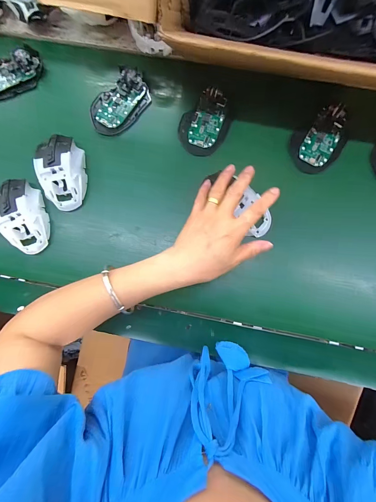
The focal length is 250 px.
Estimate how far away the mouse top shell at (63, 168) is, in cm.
37.2
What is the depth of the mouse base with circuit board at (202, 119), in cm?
38.7
